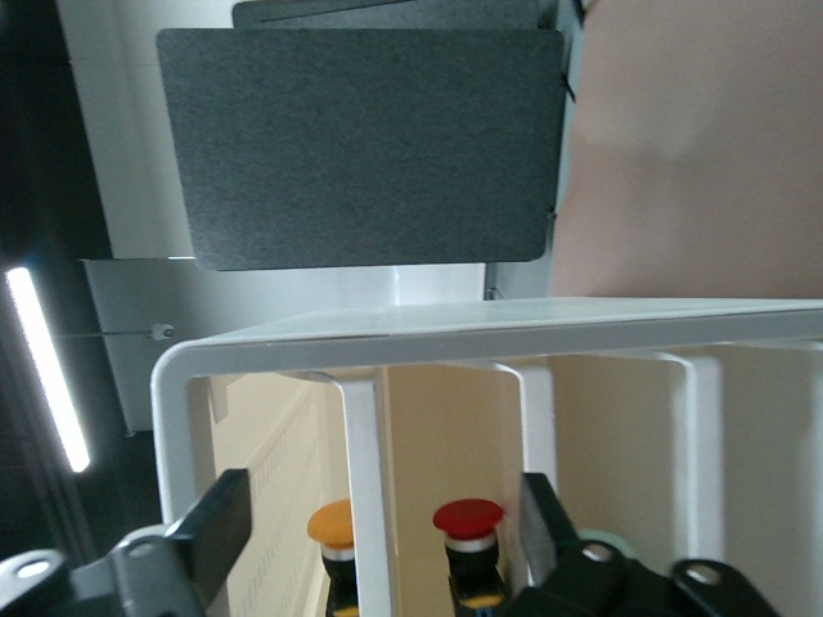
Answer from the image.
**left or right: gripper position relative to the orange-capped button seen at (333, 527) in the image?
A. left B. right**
B

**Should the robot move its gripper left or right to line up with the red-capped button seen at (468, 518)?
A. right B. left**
A

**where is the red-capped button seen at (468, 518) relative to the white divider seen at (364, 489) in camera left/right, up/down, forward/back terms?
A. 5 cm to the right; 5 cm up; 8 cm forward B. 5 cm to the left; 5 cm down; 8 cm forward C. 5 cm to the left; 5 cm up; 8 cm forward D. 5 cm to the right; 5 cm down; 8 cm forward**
D

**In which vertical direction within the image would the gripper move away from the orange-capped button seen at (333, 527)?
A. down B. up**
B

